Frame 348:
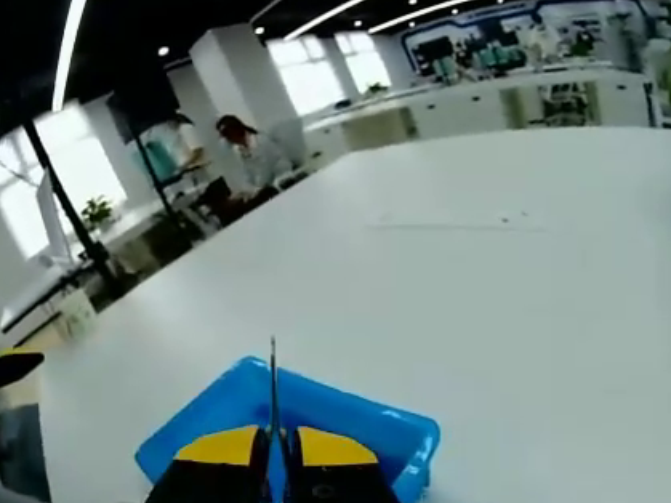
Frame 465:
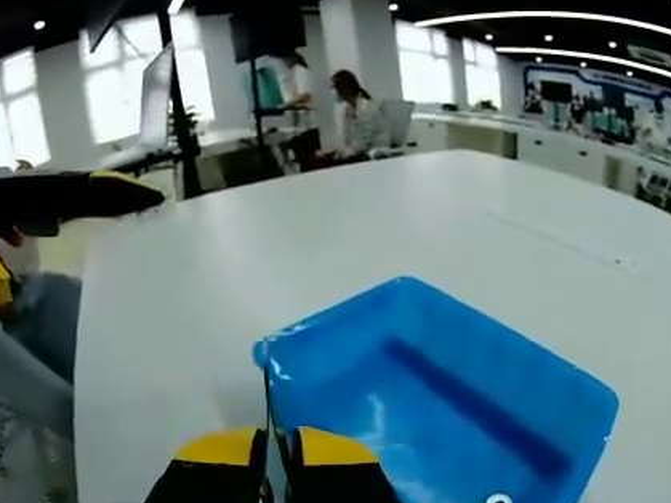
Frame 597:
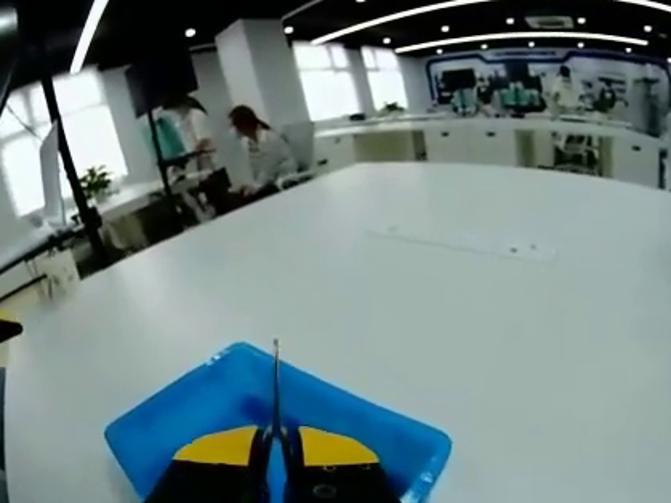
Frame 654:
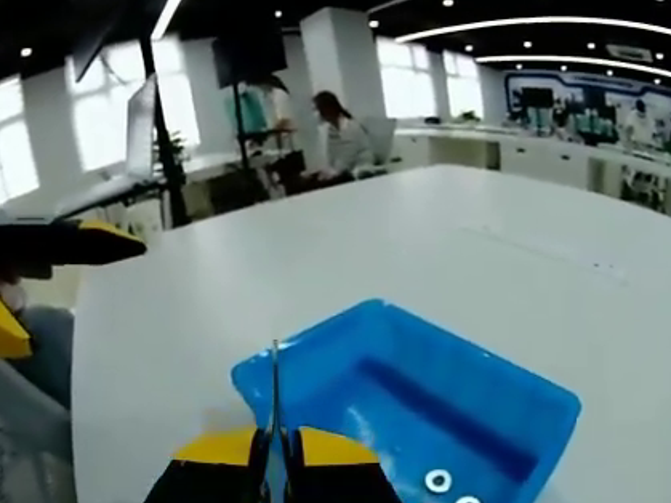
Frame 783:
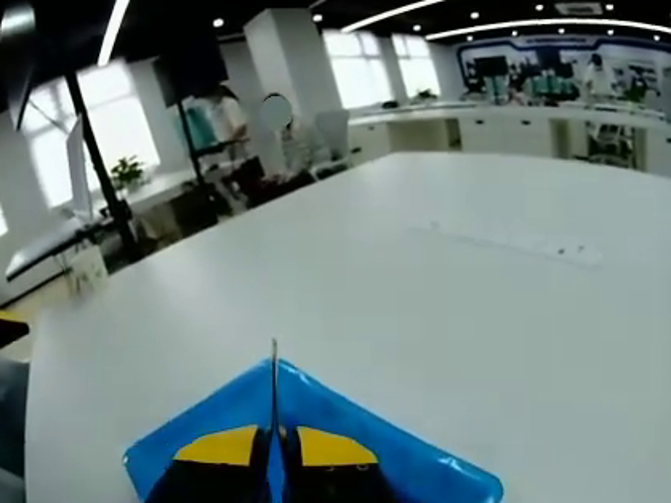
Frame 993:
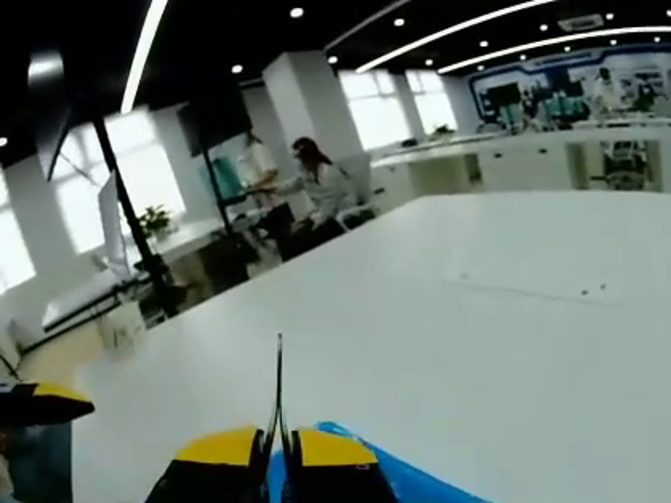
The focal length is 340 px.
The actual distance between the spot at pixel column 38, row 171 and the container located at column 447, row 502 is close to 15 ft.
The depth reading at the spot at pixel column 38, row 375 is 7 ft.
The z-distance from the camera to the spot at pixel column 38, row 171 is 9 ft.
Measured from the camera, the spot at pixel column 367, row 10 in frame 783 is 14 ft away.
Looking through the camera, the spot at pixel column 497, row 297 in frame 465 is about 1 ft away.
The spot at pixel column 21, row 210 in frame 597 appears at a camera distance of 9 ft.
